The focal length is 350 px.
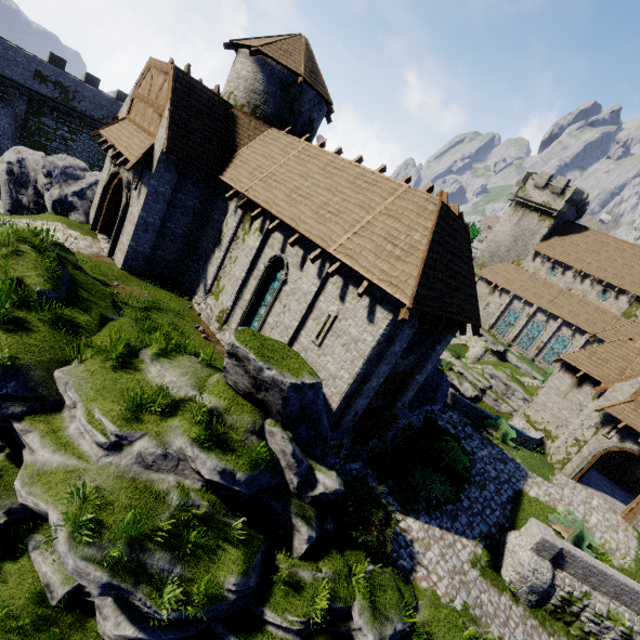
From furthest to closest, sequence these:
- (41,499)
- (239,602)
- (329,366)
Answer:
(329,366) > (239,602) > (41,499)

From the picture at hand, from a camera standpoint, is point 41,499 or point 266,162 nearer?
point 41,499

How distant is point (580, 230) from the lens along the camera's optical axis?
1738 inches

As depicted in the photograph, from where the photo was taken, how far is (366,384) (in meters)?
11.6

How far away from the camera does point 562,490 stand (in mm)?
19459

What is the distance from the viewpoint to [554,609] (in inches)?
566

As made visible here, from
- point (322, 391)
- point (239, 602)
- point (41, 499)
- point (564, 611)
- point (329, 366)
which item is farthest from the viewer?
point (564, 611)

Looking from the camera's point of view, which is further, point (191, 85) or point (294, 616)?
point (191, 85)

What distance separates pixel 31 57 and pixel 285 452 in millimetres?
41184

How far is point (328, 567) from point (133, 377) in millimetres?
7526

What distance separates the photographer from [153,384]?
9.47 metres

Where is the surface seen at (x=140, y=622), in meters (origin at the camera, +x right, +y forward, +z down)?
(-4.18, 8.08, 7.02)

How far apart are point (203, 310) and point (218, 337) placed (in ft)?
5.88

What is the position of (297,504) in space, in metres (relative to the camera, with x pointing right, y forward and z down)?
(-0.63, 9.65, 5.12)

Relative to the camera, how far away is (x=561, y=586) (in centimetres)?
1427

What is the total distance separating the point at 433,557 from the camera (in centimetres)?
1300

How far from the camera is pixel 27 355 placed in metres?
8.83

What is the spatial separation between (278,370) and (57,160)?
20246mm

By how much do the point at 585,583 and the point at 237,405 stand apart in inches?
662

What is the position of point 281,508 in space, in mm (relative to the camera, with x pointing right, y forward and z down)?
(-1063, 9464, 5139)

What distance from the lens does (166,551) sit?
25.7ft

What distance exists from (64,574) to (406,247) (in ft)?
40.2

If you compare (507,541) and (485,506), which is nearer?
(507,541)
